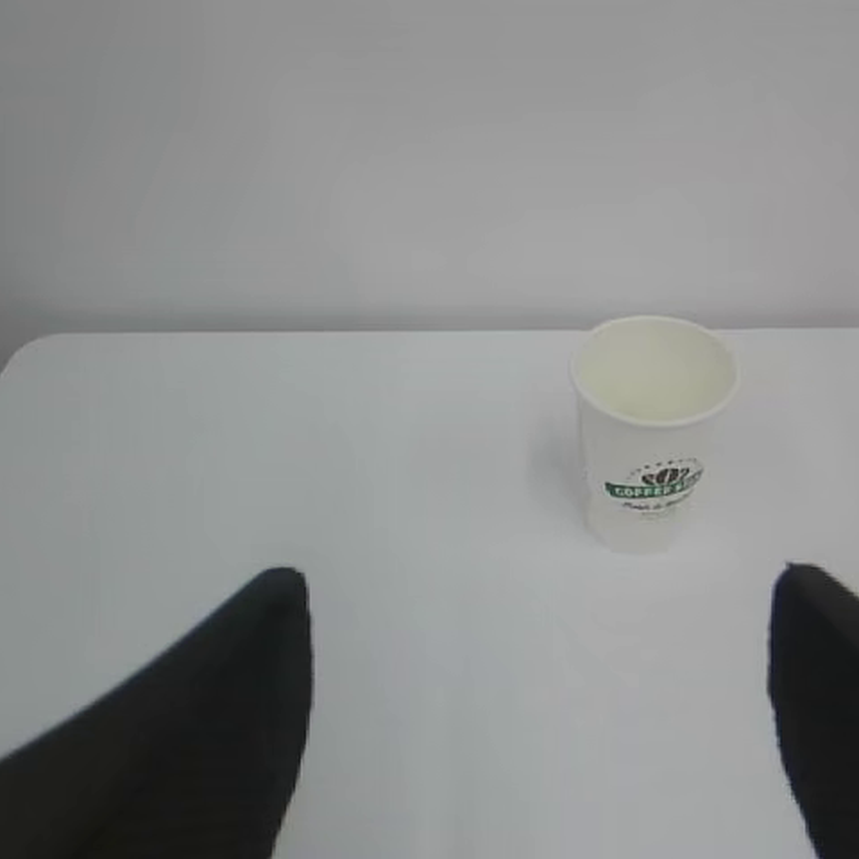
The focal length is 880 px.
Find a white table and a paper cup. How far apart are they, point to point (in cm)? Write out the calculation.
White table: at (310, 466), depth ≈ 57.3 cm
Paper cup: at (654, 430), depth ≈ 43.4 cm
Gap in the image plane ≈ 20.5 cm
Depth gap = 57.3 - 43.4 = 13.9 cm
Distance = √(gap in the image plane² + depth gap²) = √(20.5² + 13.9²) = 24.8 cm
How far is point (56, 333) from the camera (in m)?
0.718
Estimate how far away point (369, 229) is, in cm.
65.7
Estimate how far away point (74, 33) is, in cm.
55.5
